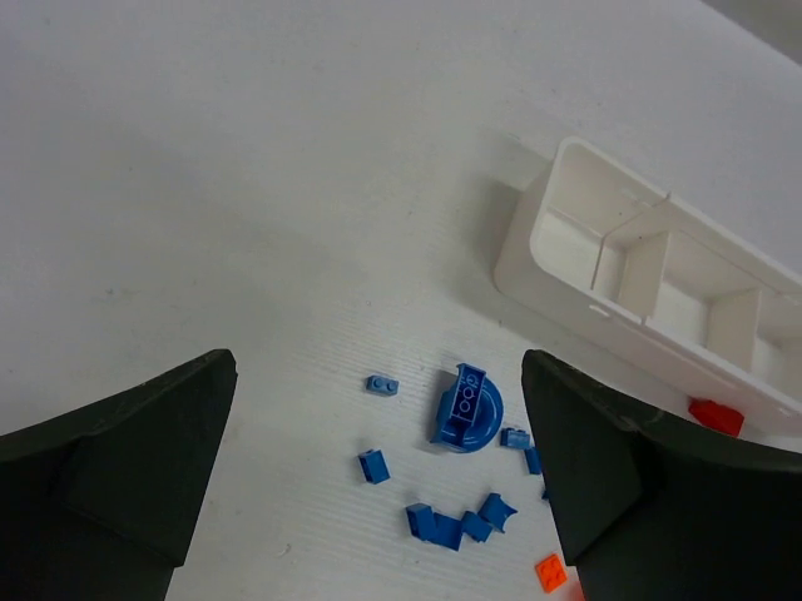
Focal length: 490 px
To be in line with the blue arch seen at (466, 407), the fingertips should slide 4.2cm right.
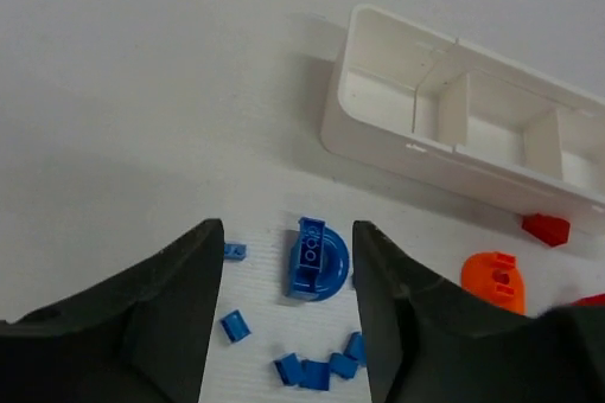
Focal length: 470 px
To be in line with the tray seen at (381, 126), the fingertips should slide 4.9cm right.
